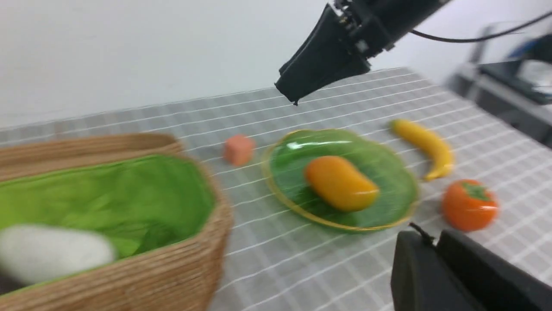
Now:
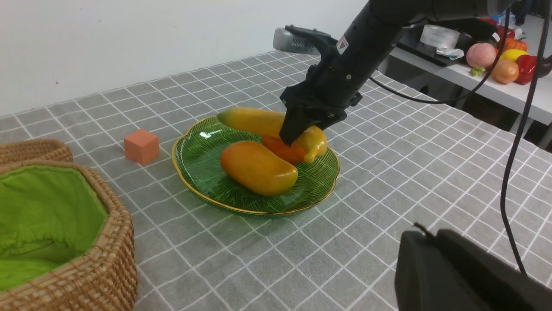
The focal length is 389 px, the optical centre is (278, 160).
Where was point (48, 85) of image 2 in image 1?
[166, 87]
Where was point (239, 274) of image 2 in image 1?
[309, 281]
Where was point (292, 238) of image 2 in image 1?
[364, 255]
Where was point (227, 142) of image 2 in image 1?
[311, 156]
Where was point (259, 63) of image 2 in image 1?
[351, 82]
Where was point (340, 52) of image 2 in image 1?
moved
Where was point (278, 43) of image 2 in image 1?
moved
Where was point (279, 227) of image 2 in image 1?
[353, 243]
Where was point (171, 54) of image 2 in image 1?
[270, 68]
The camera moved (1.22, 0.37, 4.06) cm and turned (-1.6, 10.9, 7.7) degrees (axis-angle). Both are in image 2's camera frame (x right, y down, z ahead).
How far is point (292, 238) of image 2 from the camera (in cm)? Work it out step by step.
Same point in image 1: (364, 255)
Lens distortion: small
With the camera's turn undone = (364, 255) rotated by (1.6, -10.9, -7.7) degrees = (299, 234)
Parallax in x = 299 - 292 = 7 px, too small to triangulate
Depth by eye ≈ 54.0 cm
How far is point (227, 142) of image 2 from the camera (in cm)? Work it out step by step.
Same point in image 1: (311, 156)
Lens distortion: small
With the camera's turn undone = (311, 156) rotated by (1.6, -10.9, -7.7) degrees = (235, 146)
Parallax in x = 235 - 227 = 8 px, too small to triangulate
Depth by eye ≈ 67.8 cm
